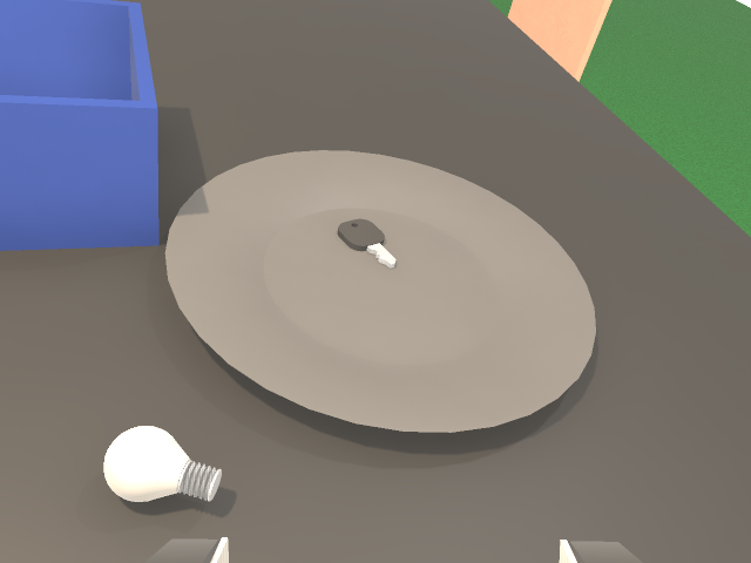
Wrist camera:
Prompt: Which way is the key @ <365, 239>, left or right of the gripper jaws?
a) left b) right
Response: a

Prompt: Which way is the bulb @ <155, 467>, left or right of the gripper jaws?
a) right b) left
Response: b

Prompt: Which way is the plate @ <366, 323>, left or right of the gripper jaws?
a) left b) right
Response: a

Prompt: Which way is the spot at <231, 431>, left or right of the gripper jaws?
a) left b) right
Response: a

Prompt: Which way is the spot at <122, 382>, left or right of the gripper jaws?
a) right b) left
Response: b

